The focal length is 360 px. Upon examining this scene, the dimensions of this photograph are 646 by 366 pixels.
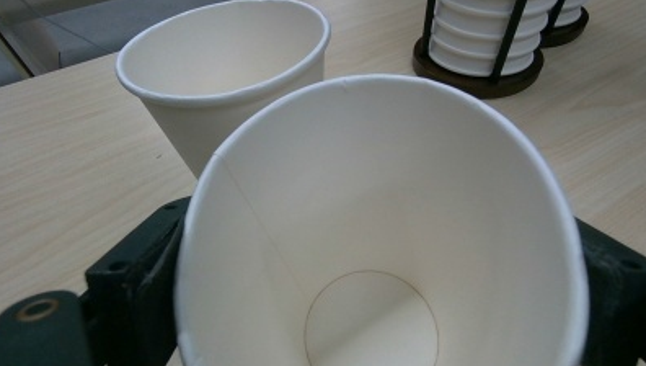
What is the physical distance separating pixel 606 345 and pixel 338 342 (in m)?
0.101

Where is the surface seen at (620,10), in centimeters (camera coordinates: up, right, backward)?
(17.1, 29.6, -34.8)

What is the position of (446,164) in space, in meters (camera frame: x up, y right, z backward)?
(0.005, 0.031, -0.088)

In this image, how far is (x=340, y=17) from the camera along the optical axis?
0.384m

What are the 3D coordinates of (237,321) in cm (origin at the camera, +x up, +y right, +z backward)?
(-3.2, -2.0, -8.2)

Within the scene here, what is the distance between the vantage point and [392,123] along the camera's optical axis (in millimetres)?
89

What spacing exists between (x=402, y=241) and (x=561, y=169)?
0.164 metres

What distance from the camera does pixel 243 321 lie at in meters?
0.086

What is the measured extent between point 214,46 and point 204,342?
0.153m

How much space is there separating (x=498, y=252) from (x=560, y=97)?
252 mm

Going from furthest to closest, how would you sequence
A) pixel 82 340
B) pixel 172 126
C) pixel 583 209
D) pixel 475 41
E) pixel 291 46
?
1. pixel 475 41
2. pixel 583 209
3. pixel 291 46
4. pixel 172 126
5. pixel 82 340

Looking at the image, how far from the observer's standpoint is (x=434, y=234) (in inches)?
4.12

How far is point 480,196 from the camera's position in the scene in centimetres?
8.2

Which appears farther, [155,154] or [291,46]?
[155,154]

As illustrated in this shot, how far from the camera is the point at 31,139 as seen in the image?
285 mm

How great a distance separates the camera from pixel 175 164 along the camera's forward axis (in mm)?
254

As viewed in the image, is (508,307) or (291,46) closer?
(508,307)

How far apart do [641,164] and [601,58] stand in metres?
0.128

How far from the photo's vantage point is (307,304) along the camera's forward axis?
0.149 m

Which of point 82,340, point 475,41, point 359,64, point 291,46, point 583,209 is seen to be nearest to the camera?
point 82,340

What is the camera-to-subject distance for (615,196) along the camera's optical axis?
0.684 ft

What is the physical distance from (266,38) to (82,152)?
0.187m

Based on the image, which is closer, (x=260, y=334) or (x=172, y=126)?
(x=260, y=334)
